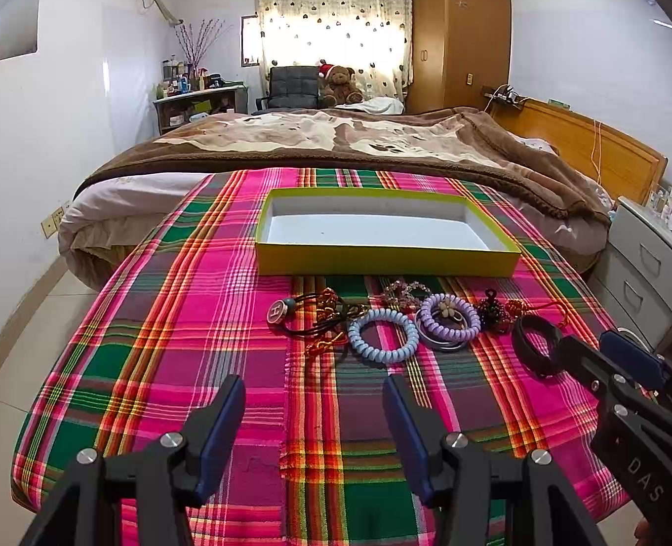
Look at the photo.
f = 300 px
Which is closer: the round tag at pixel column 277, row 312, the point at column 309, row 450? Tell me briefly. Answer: Going with the point at column 309, row 450.
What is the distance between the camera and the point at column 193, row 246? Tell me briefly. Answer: I'd say 31.9cm.
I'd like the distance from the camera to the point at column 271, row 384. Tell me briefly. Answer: 18.6cm from the camera.
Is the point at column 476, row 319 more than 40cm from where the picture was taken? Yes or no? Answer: no
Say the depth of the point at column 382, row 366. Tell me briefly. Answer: Estimated at 20.5cm.
